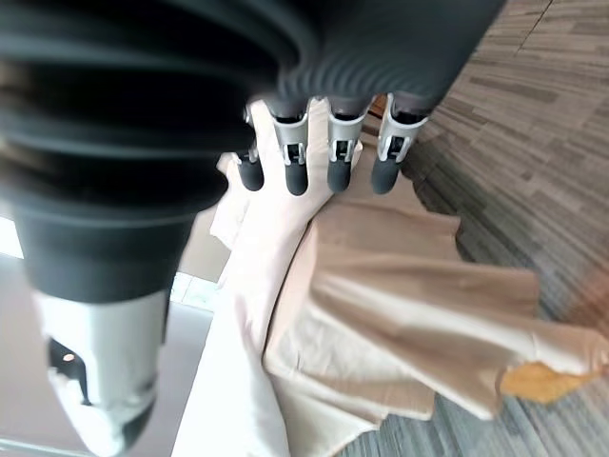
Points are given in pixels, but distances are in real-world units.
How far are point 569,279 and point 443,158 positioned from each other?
2.045 feet

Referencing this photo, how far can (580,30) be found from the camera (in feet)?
2.408

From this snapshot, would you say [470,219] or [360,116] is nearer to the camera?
[360,116]

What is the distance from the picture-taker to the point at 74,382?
8.4 centimetres

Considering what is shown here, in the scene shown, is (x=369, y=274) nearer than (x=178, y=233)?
No

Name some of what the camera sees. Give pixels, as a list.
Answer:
- bed skirt [400, 305]

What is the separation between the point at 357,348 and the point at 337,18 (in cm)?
46.1

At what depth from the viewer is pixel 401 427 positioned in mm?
860

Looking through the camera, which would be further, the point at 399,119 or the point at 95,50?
the point at 399,119

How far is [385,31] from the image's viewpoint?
67 millimetres

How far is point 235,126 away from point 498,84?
3.992 feet

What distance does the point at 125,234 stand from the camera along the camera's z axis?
64mm

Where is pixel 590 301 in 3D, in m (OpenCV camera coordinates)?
(0.552, 0.108, 0.548)

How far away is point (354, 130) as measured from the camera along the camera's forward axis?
0.144m

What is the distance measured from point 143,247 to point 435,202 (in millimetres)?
1131

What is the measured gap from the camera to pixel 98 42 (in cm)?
4.7

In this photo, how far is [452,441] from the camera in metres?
0.705

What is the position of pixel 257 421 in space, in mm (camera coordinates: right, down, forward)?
(-56, 313, 530)
